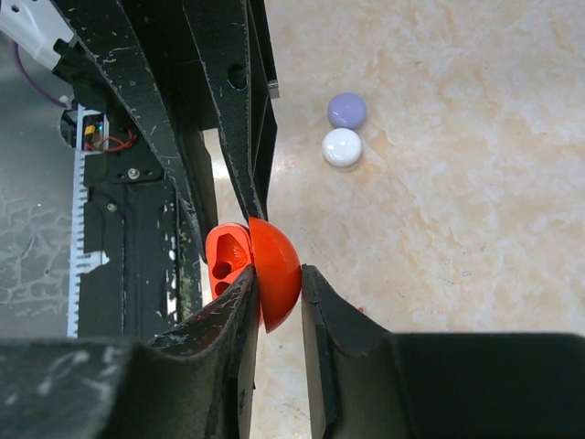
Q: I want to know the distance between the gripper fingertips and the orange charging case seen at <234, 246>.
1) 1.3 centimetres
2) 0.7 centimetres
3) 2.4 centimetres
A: 3
